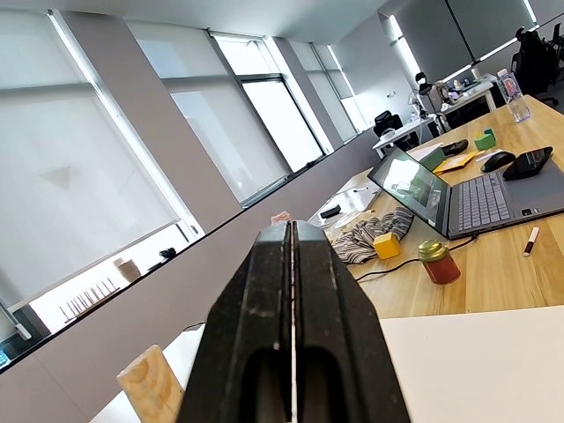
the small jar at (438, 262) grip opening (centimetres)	5.0
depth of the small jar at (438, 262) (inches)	19.7
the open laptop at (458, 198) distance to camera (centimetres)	76.5
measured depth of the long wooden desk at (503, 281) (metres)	0.436
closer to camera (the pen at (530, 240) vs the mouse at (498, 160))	pen
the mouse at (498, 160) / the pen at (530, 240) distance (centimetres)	45.3
